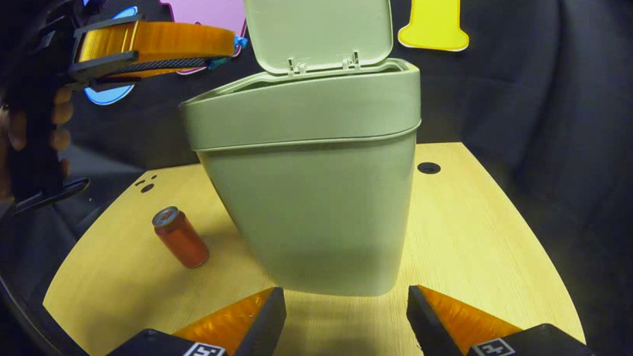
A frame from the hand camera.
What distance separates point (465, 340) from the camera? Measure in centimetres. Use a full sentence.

In this image, the depth of point (465, 340) is roughly 6.7 cm.

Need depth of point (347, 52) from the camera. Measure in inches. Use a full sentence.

Point (347, 52) has a depth from the camera of 11.2 in.

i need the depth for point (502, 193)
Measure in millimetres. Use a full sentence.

The range from the camera to point (502, 193) is 374 mm.

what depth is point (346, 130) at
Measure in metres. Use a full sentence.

Point (346, 130) sits 0.147 m from the camera.

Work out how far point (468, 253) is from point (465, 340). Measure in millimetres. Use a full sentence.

Measured in 3D, the distance from point (468, 253) to point (465, 340) is 272 mm.

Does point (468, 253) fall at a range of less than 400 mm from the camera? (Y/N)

Y.

